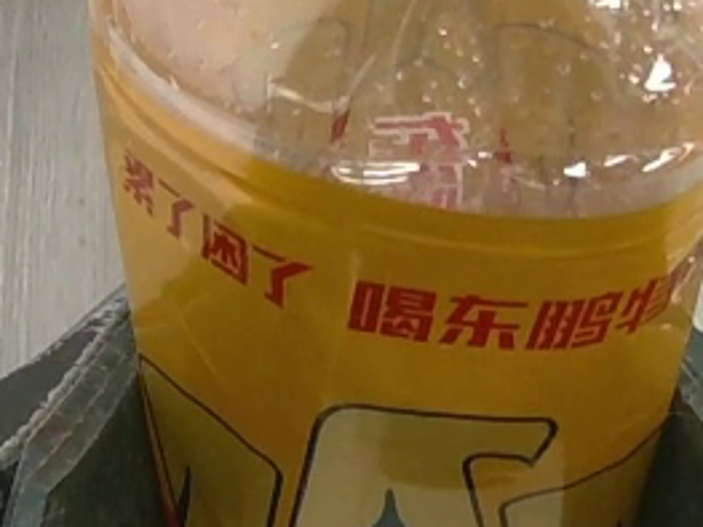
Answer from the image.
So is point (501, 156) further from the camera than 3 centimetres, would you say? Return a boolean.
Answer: true
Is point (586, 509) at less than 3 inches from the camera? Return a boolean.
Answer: false
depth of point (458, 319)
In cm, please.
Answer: 7.9
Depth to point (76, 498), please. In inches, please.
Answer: 3.7
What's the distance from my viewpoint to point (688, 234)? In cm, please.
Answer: 7.9
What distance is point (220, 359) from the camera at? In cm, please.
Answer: 9.0
